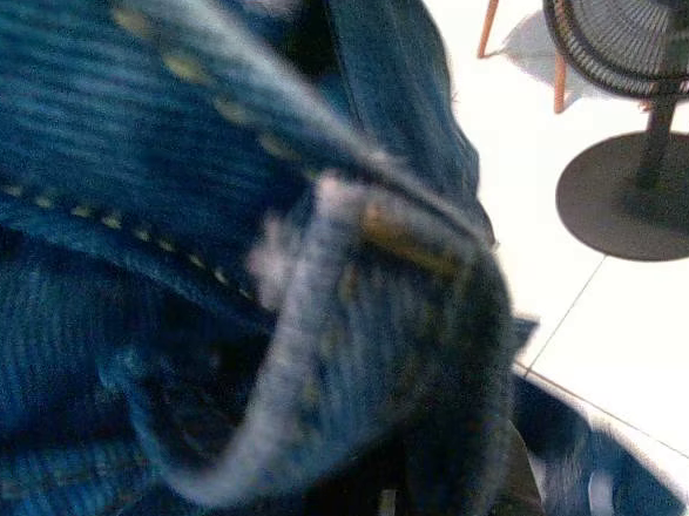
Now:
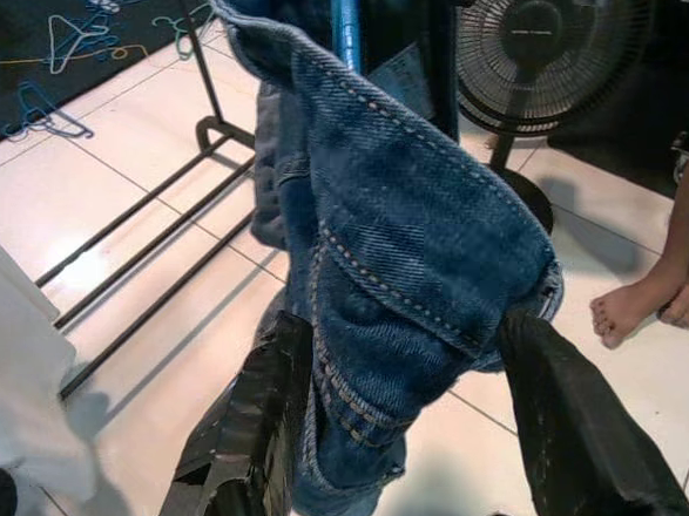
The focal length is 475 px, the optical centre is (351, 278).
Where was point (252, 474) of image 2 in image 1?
on the gripper
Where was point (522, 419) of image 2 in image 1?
on the gripper
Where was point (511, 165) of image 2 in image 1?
[678, 127]
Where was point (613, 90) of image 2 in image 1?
out of view
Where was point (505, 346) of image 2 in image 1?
on the gripper
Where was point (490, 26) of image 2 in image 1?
out of view
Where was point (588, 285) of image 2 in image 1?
out of view
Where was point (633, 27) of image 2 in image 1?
out of view
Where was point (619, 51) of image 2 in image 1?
out of view
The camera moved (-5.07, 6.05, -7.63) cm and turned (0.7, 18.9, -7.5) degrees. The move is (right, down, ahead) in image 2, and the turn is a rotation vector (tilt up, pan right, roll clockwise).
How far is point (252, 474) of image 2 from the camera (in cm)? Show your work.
In image 1: it moves with the camera, so can't triangulate
Estimated depth ≈ 6.4 cm
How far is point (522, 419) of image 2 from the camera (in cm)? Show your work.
In image 1: it moves with the camera, so can't triangulate
Estimated depth ≈ 8.9 cm
